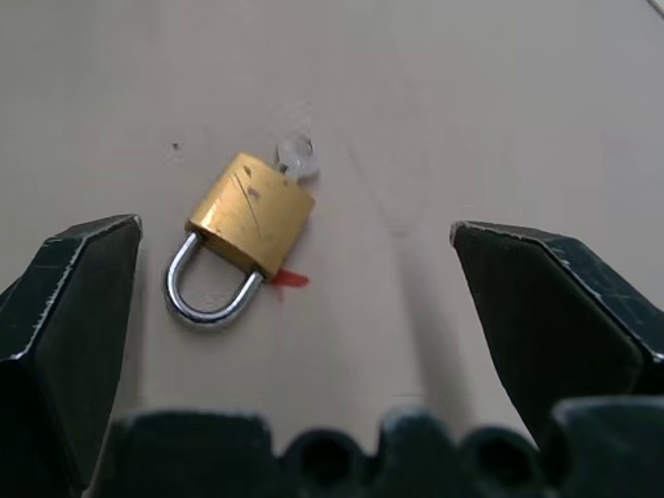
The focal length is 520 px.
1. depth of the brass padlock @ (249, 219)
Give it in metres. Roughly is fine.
The camera is 0.11 m from the brass padlock @ (249, 219).
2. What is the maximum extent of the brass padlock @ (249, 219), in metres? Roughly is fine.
It measures roughly 0.04 m.
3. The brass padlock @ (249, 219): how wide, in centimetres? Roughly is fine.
Close to 2 cm.
